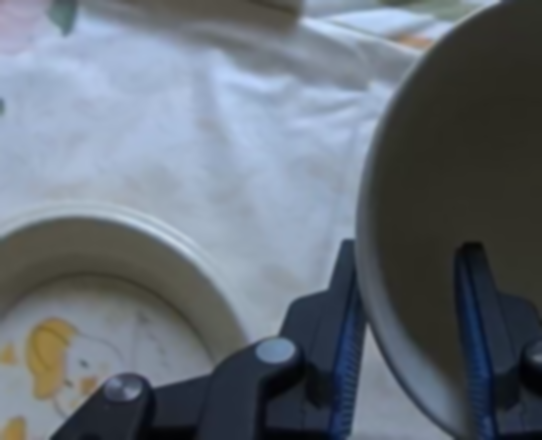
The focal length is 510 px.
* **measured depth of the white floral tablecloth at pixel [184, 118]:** 31 cm
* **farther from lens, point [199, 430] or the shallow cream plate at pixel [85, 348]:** The shallow cream plate at pixel [85, 348]
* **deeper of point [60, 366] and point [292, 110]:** Point [292, 110]
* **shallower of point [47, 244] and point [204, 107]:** Point [47, 244]
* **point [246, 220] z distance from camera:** 29 cm
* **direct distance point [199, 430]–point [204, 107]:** 27 cm
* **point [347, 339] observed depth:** 9 cm
